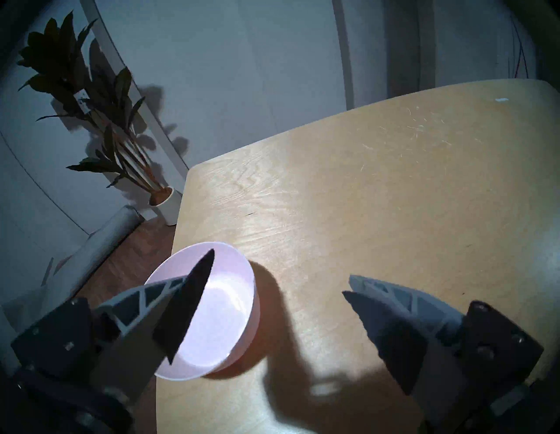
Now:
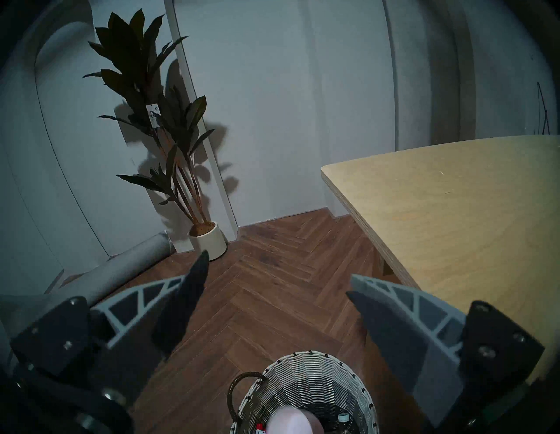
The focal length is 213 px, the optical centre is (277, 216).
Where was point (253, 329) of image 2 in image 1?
hidden
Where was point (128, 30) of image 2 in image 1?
[45, 37]
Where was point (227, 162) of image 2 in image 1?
[171, 123]
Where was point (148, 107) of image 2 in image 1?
[76, 95]
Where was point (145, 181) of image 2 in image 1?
[91, 166]
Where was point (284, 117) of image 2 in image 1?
[220, 66]
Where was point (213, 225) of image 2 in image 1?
[169, 190]
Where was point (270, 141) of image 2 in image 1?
[211, 94]
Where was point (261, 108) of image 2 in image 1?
[194, 61]
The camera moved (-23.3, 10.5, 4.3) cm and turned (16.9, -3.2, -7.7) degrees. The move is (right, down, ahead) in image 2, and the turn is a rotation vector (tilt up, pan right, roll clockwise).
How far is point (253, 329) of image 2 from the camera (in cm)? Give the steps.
Same point in image 1: hidden, so can't triangulate
Estimated depth ≈ 94.8 cm
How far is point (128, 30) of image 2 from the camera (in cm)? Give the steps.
Same point in image 1: (45, 37)
Lens distortion: too large to triangulate
Estimated depth ≈ 74.9 cm
